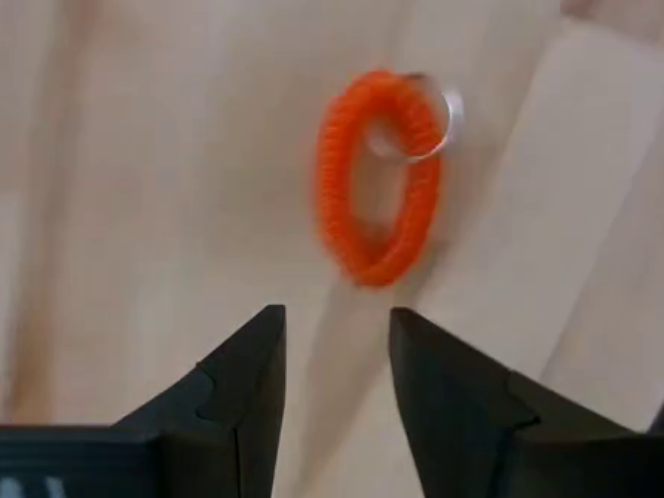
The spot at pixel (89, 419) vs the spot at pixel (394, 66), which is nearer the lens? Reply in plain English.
Should be the spot at pixel (394, 66).
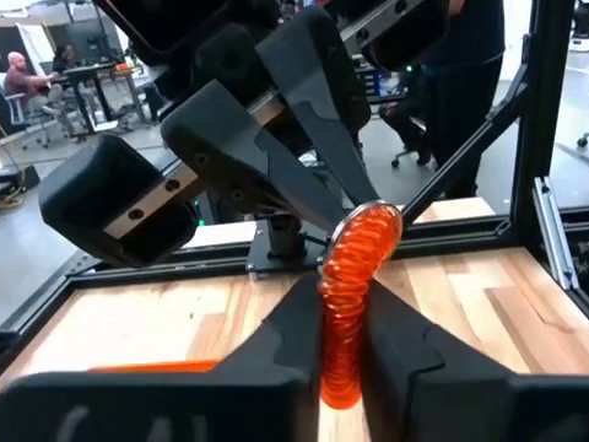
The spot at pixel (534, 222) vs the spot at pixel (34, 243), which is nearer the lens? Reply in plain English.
Should be the spot at pixel (534, 222).
